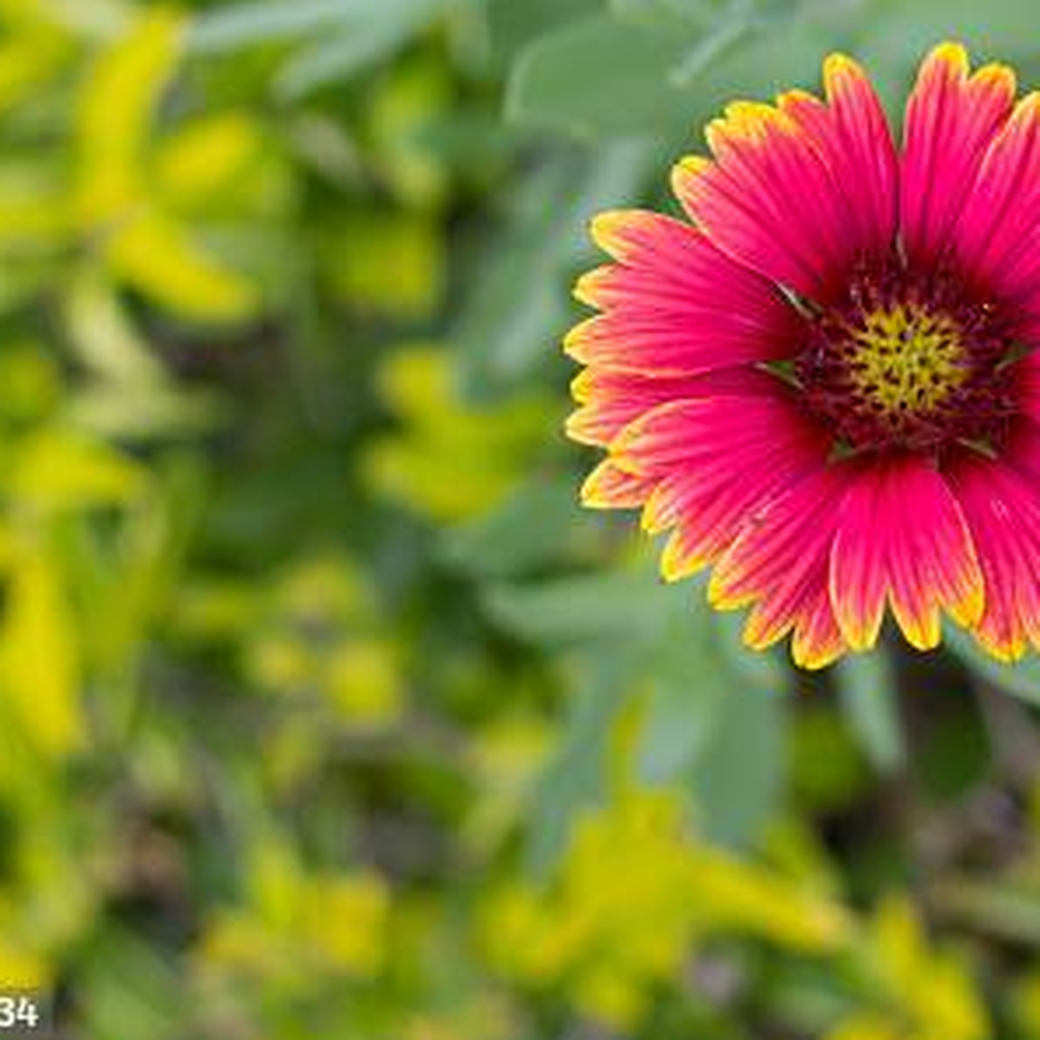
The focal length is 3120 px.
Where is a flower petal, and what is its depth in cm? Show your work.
Pixel: (674, 302)
Edge pixels: (583, 278), (800, 334)
Size in pixels = sqrt((800 - 583)^2 + (334 - 278)^2) = 224 px
True size ≈ 1.9 cm
Depth = focal length * true size / size in pixels = 3120 * 1.9 / 224 = 26.5 cm
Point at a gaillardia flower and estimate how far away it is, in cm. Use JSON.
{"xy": [898, 369], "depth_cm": 28.3}
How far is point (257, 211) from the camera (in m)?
0.483
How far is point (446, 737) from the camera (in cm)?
49.8
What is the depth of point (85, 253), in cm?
48.2
